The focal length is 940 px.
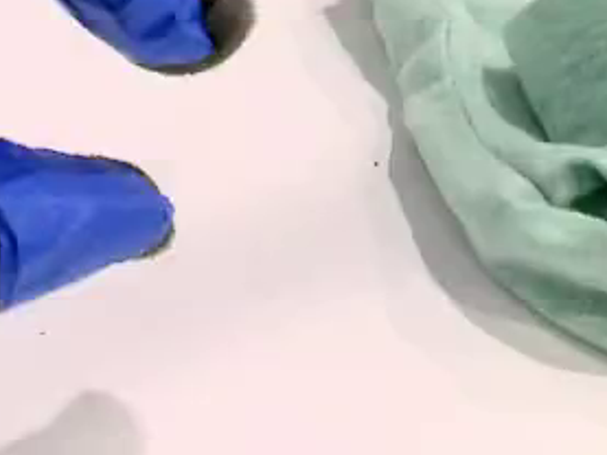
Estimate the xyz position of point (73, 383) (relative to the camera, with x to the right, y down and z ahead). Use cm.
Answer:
(-4.1, 3.1, 16.8)

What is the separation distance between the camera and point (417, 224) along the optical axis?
205 millimetres

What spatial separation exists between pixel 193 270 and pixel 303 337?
0.101 feet

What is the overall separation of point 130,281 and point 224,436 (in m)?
0.05

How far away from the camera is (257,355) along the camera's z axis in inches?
6.84

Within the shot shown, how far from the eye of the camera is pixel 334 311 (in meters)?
0.18

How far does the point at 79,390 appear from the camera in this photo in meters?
0.17

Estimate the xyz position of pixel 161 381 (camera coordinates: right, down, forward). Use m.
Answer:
(-0.026, 0.031, 0.168)

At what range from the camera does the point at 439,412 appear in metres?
0.16

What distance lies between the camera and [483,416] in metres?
0.16

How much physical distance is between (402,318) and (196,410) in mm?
45

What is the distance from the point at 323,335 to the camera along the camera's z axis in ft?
0.58

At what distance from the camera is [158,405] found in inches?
6.43

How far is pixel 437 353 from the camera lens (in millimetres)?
174

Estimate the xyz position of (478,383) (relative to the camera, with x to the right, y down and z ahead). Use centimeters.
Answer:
(3.1, 3.0, 16.8)
